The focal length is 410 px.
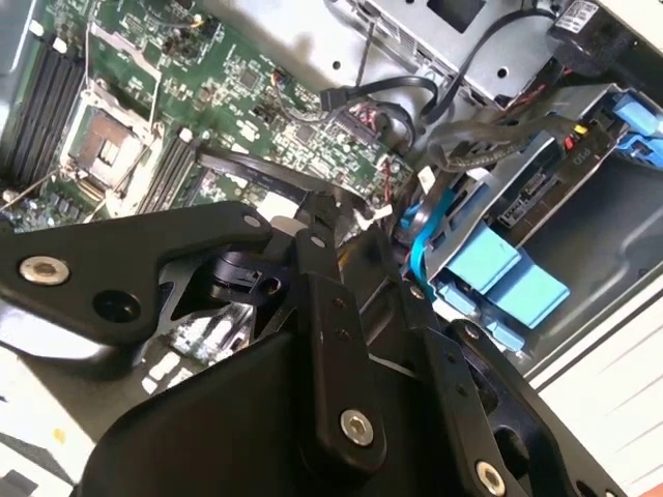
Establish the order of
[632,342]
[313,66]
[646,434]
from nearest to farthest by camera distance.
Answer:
1. [313,66]
2. [632,342]
3. [646,434]

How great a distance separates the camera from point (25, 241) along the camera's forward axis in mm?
69

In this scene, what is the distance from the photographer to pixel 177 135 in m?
0.321

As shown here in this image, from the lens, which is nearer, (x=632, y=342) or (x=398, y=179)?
(x=398, y=179)

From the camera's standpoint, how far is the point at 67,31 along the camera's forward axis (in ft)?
1.042

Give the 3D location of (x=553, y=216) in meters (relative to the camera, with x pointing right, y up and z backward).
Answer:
(0.151, 0.021, -0.276)

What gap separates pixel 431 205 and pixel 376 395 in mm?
160

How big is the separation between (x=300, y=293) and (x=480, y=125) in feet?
0.283

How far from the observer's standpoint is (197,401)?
0.206ft

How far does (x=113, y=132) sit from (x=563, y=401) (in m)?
0.465

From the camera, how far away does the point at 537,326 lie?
214 mm

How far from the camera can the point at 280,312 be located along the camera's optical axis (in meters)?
0.100

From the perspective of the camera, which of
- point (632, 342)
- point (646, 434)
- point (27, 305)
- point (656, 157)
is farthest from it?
point (646, 434)

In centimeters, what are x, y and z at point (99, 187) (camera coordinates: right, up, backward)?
(-20.3, 5.3, -35.9)

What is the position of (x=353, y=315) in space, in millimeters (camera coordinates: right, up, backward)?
(5, -15, -89)

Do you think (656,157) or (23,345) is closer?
(23,345)

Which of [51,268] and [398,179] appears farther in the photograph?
[398,179]

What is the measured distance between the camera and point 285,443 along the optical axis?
64mm

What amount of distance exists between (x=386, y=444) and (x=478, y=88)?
201mm

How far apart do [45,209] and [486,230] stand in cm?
38.7

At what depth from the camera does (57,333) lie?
62 mm

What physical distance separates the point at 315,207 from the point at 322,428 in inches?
3.27

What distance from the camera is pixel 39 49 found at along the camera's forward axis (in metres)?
0.323
